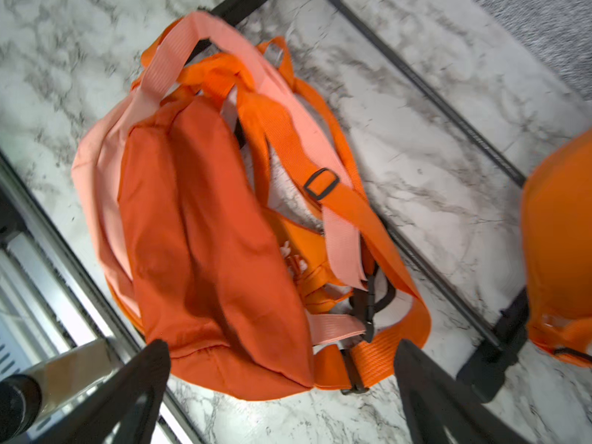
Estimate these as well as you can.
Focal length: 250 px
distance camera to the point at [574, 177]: 23.5 centimetres
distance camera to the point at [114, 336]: 29.2 centimetres
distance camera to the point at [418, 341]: 29.5 centimetres
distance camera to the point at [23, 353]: 27.9 centimetres
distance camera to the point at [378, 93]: 38.6 centimetres
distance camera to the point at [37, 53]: 33.9 centimetres
